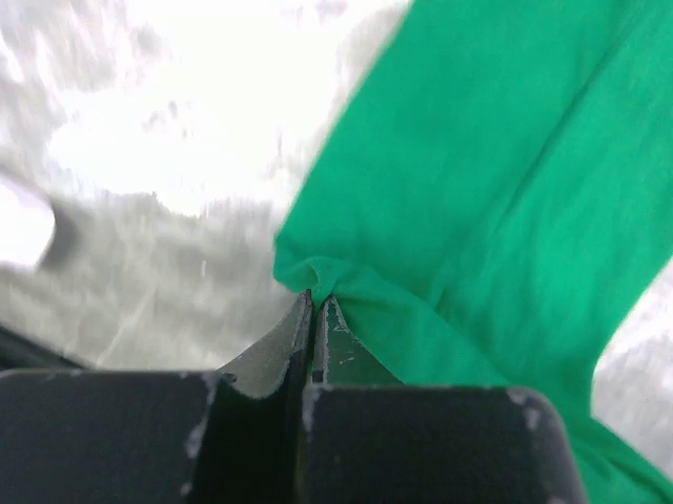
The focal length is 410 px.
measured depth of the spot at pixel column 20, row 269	208 mm
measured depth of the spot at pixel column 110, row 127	199 mm
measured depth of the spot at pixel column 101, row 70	193 mm
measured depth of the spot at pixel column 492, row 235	231 mm
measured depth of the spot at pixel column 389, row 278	229 mm
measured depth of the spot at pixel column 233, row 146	208 mm
